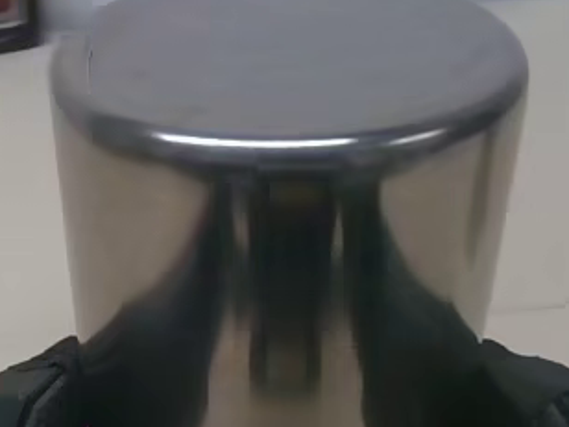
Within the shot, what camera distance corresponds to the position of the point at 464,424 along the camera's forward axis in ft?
0.309

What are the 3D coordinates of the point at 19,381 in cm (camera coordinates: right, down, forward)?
(-3.0, 1.9, 8.0)

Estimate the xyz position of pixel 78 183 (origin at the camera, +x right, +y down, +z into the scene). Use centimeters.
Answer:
(-2.2, -0.3, 7.8)

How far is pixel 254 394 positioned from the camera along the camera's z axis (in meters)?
0.077

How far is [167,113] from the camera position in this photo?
2.89 inches

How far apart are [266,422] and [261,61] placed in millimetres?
41

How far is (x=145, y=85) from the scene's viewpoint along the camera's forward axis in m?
0.080

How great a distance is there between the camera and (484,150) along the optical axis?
81 millimetres

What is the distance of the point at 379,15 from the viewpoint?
10.2 cm

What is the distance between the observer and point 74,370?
0.290 ft

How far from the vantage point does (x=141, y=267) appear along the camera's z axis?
75 mm

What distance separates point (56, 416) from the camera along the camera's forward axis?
79 millimetres

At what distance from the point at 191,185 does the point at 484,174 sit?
0.033 meters

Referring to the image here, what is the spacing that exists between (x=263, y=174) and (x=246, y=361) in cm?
2.0

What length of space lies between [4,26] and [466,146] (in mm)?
470

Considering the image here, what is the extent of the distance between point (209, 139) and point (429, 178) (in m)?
0.022

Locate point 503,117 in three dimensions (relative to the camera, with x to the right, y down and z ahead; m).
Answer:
(0.024, -0.011, 0.086)
